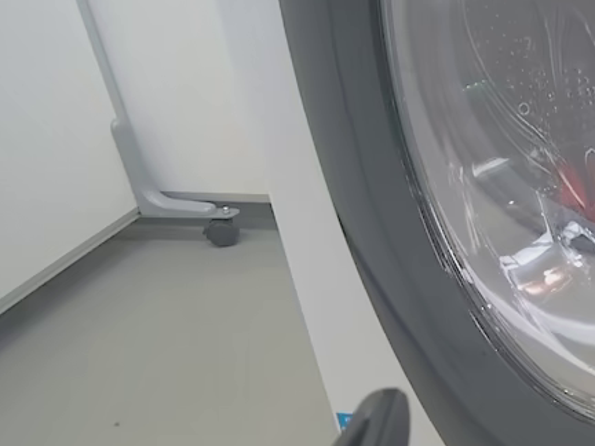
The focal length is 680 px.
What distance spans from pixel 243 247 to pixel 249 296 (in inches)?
7.99

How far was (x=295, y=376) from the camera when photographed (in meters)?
0.936

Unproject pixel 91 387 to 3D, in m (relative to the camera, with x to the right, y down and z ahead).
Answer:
(-0.268, 0.225, 1.017)

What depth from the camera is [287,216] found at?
1.810 ft

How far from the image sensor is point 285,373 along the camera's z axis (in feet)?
3.105

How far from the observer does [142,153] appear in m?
1.398

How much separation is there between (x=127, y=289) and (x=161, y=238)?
20.0 centimetres

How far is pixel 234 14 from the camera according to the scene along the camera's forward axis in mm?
499

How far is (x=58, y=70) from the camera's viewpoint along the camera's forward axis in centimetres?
124.2

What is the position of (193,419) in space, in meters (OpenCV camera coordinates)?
(-0.128, 0.246, 0.902)

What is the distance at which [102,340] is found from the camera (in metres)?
1.127

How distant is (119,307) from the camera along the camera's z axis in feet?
4.003

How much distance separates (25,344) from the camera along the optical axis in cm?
116.2

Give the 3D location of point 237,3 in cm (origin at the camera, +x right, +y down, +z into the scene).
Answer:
(-3.3, -13.9, 49.4)
